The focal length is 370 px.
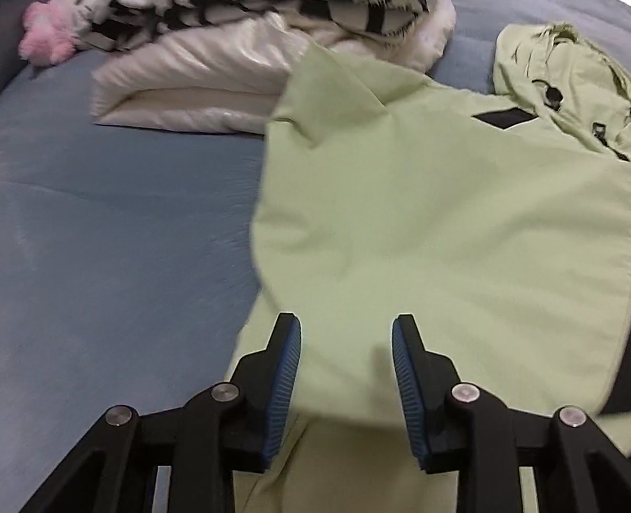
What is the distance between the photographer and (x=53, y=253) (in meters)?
0.223

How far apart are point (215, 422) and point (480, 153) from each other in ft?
0.764

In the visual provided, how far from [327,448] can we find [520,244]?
0.160 meters

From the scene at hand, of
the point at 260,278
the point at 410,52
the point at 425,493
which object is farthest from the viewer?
the point at 410,52

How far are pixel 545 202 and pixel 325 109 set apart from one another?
0.534 ft

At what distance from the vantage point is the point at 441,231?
8.12 inches

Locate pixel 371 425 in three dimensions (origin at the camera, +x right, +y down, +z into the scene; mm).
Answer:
(23, 75, 148)

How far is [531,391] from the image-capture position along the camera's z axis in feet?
0.491

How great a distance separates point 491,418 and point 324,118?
0.213 meters

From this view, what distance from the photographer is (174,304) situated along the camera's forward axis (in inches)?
8.06

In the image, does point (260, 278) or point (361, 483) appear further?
point (260, 278)

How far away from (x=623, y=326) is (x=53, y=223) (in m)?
0.413

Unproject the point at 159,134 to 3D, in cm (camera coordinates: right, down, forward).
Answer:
(-14.7, -10.9, 30.2)

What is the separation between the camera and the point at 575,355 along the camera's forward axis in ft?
0.515

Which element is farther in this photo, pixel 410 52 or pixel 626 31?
pixel 626 31

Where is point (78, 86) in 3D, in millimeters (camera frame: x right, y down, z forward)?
(-319, -212, 365)

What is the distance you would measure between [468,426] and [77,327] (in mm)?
223

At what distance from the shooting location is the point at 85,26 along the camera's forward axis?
0.241 m

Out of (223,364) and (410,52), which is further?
(410,52)

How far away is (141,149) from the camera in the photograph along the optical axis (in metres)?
0.291

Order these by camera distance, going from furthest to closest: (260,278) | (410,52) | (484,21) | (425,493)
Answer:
(484,21), (410,52), (260,278), (425,493)

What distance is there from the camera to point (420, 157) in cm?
22.9

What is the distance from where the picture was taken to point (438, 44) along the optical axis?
306 millimetres
